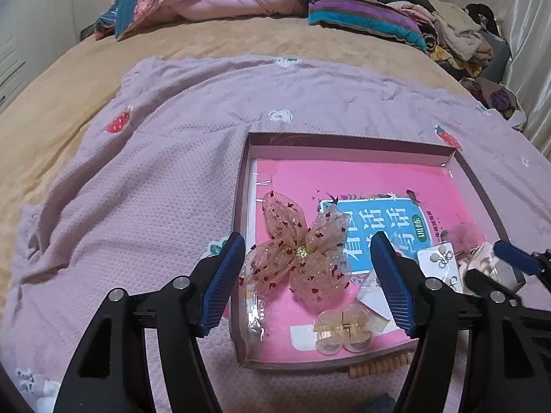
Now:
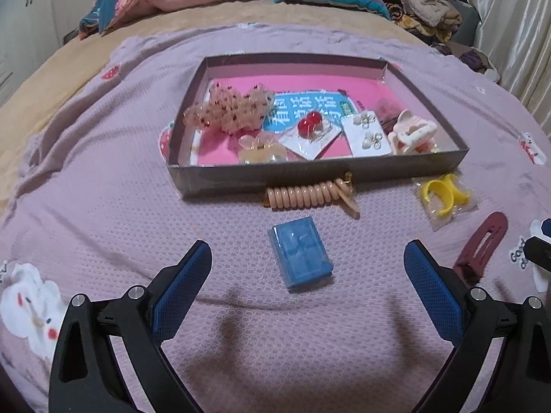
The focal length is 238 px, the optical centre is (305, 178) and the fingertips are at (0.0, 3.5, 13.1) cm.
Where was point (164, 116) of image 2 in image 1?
[199, 230]
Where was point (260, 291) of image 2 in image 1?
out of view
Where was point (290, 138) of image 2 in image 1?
[368, 290]
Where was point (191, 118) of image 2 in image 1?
[252, 277]
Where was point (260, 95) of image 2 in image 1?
[333, 227]
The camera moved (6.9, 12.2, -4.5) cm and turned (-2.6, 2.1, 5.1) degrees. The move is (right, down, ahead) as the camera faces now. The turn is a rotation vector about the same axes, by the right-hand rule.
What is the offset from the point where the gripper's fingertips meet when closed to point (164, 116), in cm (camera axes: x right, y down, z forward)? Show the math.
In image 1: (199, 230)
Lens distortion: too large to triangulate
Estimated depth ≈ 24.1 cm
Right of the camera ≈ -16.9 cm
Down from the camera ≈ -7.5 cm
Offset = (right, down, depth) − fingertips = (-16.9, -7.5, 24.1) − (0.0, 3.5, 13.1) = (-16.9, -11.0, 11.0) cm
Would the fingertips close on that exact spot? no
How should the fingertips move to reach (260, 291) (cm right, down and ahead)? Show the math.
In image 1: out of view, so can't triangulate
Estimated depth ≈ 14.3 cm
Right of the camera ≈ -3.0 cm
Down from the camera ≈ 7.5 cm
Offset = (right, down, depth) − fingertips = (-3.0, 7.5, 14.3) − (0.0, 3.5, 13.1) = (-3.0, 4.0, 1.2) cm
Would the fingertips close on that exact spot? no
